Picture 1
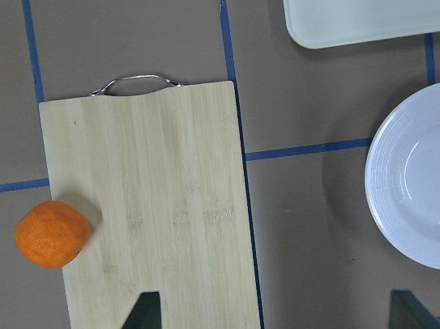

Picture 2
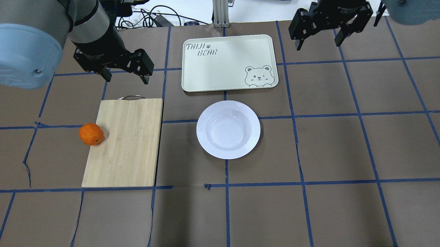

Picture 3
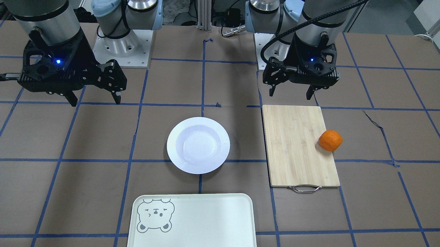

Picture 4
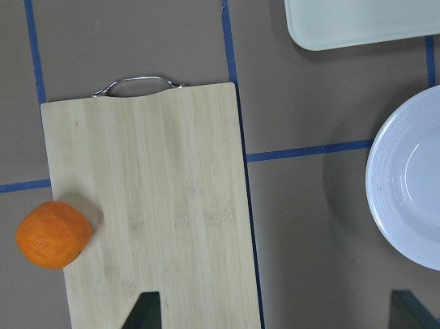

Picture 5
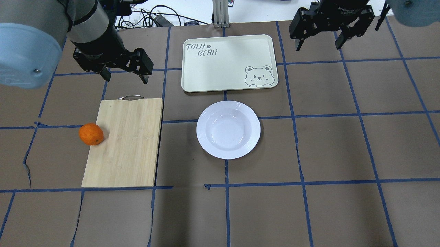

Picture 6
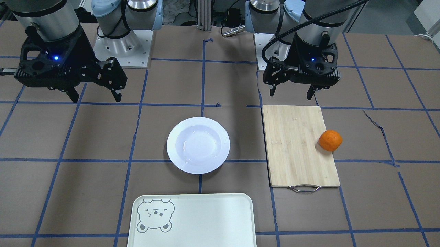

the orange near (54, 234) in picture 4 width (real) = 7.1 centimetres.
